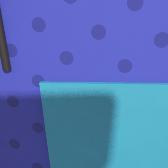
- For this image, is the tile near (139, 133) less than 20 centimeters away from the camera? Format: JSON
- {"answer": true}
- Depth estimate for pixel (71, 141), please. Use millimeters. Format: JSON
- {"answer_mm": 135}
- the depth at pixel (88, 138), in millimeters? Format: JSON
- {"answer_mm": 132}
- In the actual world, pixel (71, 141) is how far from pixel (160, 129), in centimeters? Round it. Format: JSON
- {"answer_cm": 5}
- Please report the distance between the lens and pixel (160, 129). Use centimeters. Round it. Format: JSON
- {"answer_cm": 12}
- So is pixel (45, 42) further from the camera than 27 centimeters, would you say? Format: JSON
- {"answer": false}
